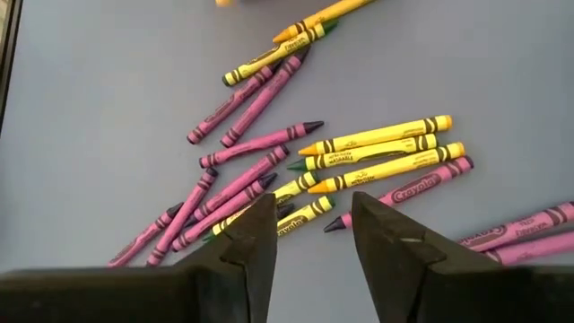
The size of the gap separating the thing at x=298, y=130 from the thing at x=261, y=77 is 1.3 cm.
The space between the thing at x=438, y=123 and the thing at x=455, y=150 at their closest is 0.9 cm.
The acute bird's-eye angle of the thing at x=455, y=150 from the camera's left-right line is 14°.
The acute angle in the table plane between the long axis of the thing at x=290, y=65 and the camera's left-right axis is 47°.
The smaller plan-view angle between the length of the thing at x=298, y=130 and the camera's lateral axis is 15°.
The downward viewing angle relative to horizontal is 71°.
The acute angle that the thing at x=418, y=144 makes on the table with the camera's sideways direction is 8°.
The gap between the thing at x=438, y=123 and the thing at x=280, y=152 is 0.9 cm.
